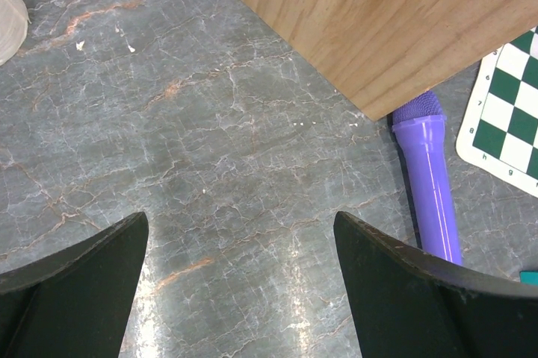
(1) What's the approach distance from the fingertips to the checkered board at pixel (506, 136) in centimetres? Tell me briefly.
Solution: Around 19.5cm to go.
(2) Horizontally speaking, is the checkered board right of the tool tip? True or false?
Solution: True
